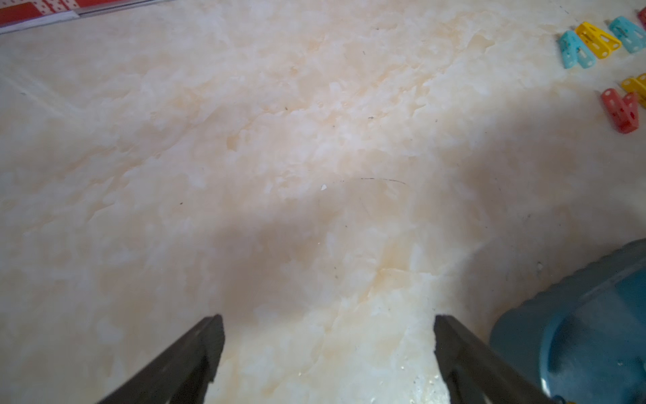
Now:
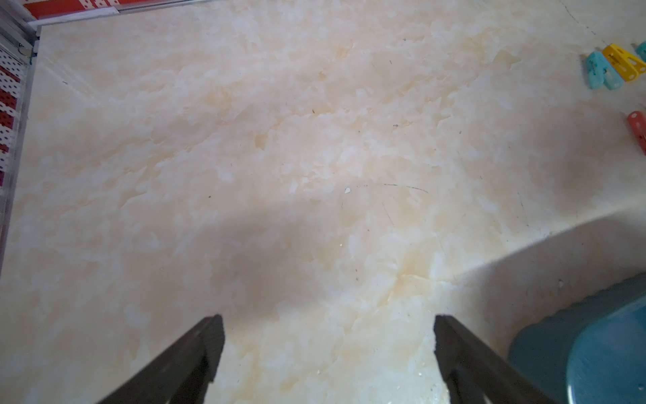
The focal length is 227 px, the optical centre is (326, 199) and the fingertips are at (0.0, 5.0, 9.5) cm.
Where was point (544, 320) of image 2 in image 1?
[524, 303]
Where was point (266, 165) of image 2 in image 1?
[239, 166]
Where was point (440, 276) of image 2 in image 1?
[420, 267]
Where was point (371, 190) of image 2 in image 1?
[348, 185]
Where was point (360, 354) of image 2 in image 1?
[341, 352]
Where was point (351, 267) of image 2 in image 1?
[330, 265]
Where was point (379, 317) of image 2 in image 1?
[360, 313]
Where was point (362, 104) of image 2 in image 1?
[336, 98]
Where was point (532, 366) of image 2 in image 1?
[512, 351]
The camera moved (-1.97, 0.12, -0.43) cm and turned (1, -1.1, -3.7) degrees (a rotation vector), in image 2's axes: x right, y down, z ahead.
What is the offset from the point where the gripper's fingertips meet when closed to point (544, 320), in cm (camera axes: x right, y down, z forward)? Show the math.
Same point in image 1: (524, 303)
Lens distortion: small
Corrected for the turn = (524, 303) rotated by (-1, 1.1, 3.7) degrees = (526, 323)
Shift in x = 526 - 544 = -18 px
Pixels from centre = 526 - 326 = 200 px
Depth = (focal length × move right - pixels from centre × move ahead) / shift = (227 × (-1.97) - 200 × (-0.43)) / (-18) = (-447.19 - (-86)) / (-18) = -361.19 / (-18) = 20.1 cm
Right of the camera ≈ 19.4 cm
Down from the camera ≈ 10.1 cm
From the fingertips = (right, down, depth) - fingertips = (19.4, 10.1, 20.1) - (0.0, 5.0, 9.5) = (19.4, 5.1, 10.6) cm
Is that point where the fingertips would close? no
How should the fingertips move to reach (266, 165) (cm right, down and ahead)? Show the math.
Same point in image 1: (239, 166)
Lens distortion: small
Corrected for the turn = (239, 166) rotated by (-1, 1.1, 3.7) degrees = (246, 165)
Shift in x = 246 - 266 = -20 px
Pixels from centre = 246 - 326 = -80 px
Depth = (focal length × move right - pixels from centre × move ahead) / shift = (227 × (-1.97) - (-80) × (-0.43)) / (-20) = (-447.19 - 34.4) / (-20) = -481.59 / (-20) = 24.1 cm
Right of the camera ≈ -6.3 cm
Down from the camera ≈ -3.4 cm
From the fingertips = (right, down, depth) - fingertips = (-6.3, -3.4, 24.1) - (0.0, 5.0, 9.5) = (-6.3, -8.4, 14.6) cm
Is that point where the fingertips would close? no
